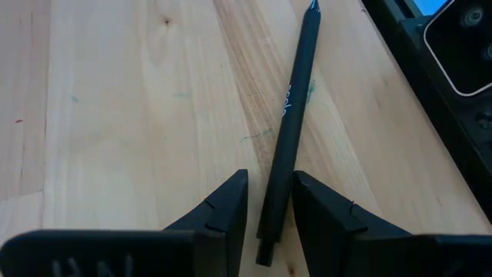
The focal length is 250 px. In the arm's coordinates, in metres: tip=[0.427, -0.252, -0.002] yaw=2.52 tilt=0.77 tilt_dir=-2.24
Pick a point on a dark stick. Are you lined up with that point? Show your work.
Dark stick: at (270, 227)
Where the gripper would land, going straight down: (271, 184)
Gap right in the picture ≈ -0.002 m
Gap up in the picture ≈ -0.018 m
Picture right, in the arm's axes = (cos(yaw), sin(yaw)) = (cos(2.52), sin(2.52)) = (-0.813, 0.582)
Picture up, in the arm's axes = (-sin(yaw), cos(yaw)) = (-0.582, -0.813)
Move = gap right · picture right + gap up · picture up = -0.002 · (-0.813, 0.582) + (-0.018) · (-0.582, -0.813) = (0.012, 0.013) m
Goal = tip + move = (0.427, -0.252) + (0.012, 0.013) = (0.439, -0.239) m
Length of the move = √(0.012² + 0.013²) = 0.018 m
Lined up (within 0.02 m)? 0.018 < 0.02, so yes
